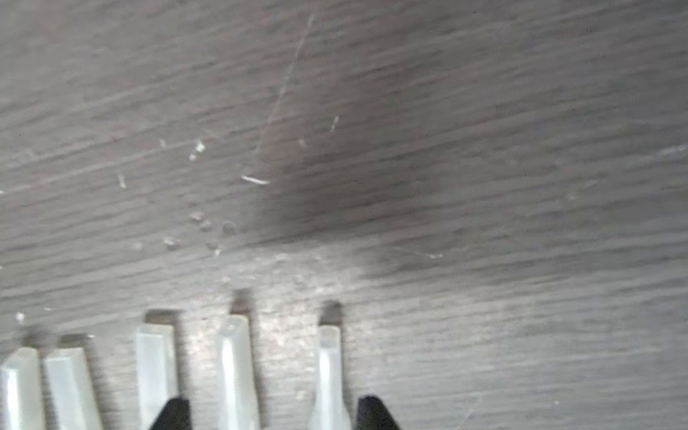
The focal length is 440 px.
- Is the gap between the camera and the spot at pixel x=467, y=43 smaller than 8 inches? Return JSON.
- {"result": true}
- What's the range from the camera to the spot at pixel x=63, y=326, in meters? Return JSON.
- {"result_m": 0.142}
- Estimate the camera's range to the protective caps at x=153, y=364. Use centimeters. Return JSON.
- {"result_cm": 13.6}
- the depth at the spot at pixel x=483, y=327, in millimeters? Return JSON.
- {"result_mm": 130}
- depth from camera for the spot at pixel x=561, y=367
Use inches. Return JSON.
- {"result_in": 5.2}
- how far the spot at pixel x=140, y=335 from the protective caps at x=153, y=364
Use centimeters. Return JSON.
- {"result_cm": 0.9}
